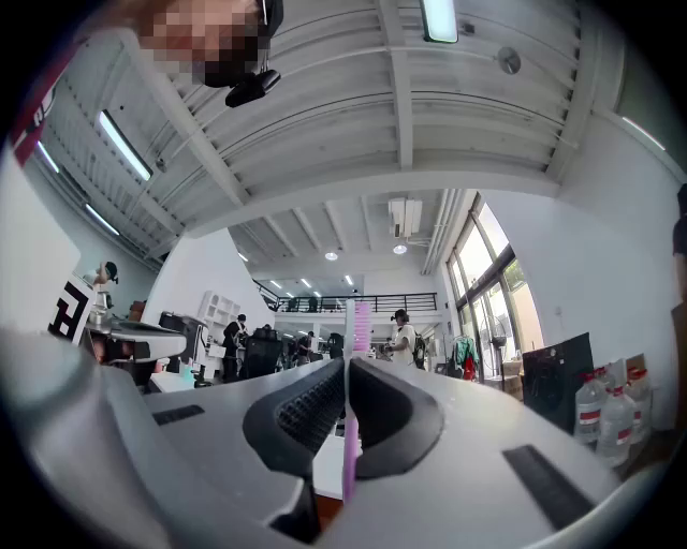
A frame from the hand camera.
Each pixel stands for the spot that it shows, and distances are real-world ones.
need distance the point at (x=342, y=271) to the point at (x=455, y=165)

About 7.30 m

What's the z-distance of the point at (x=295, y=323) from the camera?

About 7.82 m

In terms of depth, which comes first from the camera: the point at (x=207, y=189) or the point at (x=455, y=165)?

The point at (x=455, y=165)

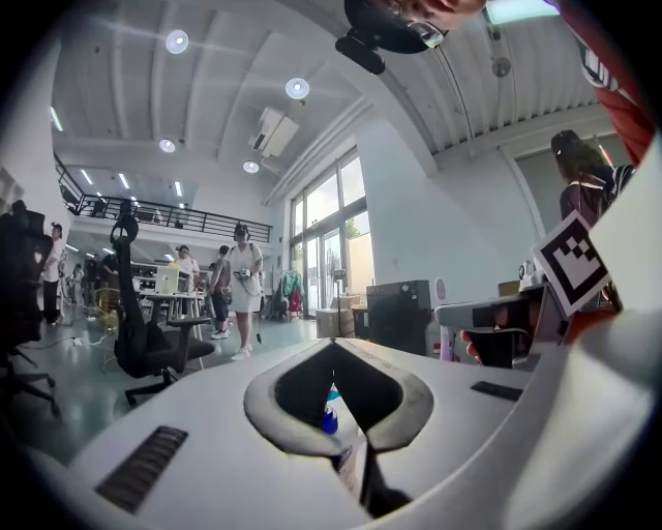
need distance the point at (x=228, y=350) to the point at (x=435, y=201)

About 3.71 m

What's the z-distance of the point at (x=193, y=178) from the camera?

About 4.58 m

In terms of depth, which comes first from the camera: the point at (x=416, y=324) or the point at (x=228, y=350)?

The point at (x=416, y=324)

